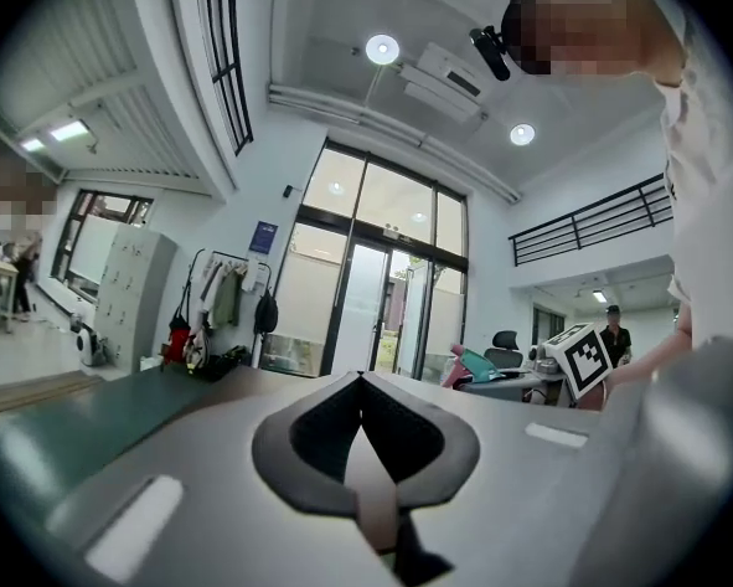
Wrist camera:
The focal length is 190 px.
Find which of pixel (236, 336) and pixel (465, 242) lies farther from the camera. Answer: Pixel (465, 242)
What's the depth of pixel (429, 348) in this frame? No need to be exact. Say it as you would aloud. Answer: Three hundred twenty-five centimetres
Say whether pixel (195, 328) is located less than 90 centimetres from the camera that shot this. Answer: No
Given pixel (187, 308) and pixel (349, 153), return the one farther from the camera. Answer: Pixel (349, 153)
distance from camera to pixel (262, 255)? No need to be exact. Say it as you would aloud. Answer: Two hundred twenty-six centimetres
How distant is pixel (465, 242) from pixel (187, 308)? No need to be exact. Say it as you would aloud. Answer: Five hundred one centimetres
